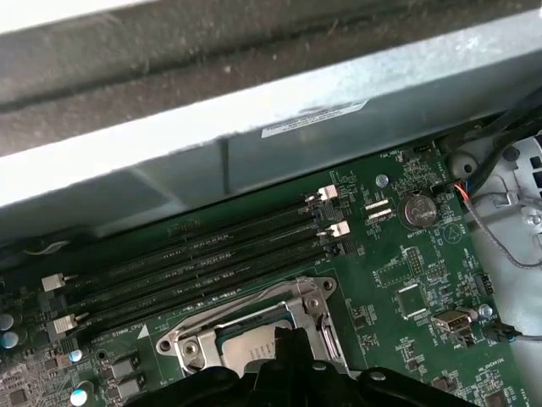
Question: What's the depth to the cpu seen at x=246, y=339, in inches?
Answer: Around 6.9 in

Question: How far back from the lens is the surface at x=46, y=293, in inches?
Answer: Around 6.2 in

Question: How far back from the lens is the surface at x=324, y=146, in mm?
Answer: Around 138 mm

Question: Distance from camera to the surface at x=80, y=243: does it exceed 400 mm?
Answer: No

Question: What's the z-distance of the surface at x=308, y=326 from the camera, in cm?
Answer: Around 17.9 cm

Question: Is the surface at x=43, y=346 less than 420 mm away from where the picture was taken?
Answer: Yes

